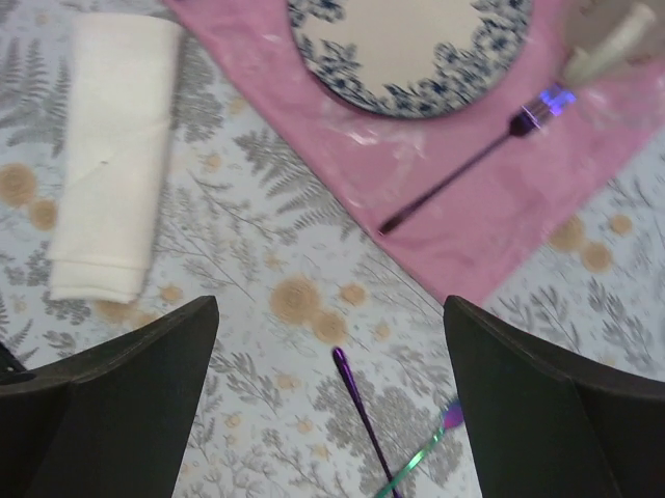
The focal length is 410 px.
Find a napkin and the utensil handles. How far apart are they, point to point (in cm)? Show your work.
Napkin: pixel (112, 156), depth ≈ 35.2 cm
Utensil handles: pixel (363, 410), depth ≈ 38.7 cm
Gap in the image plane ≈ 32.1 cm
Depth gap = 38.7 - 35.2 = 3.5 cm
Straight-line distance = √(gap in the image plane² + depth gap²) = √(32.1² + 3.5²) = 32.3 cm
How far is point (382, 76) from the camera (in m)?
0.375
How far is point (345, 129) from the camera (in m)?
0.373
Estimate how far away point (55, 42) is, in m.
0.384
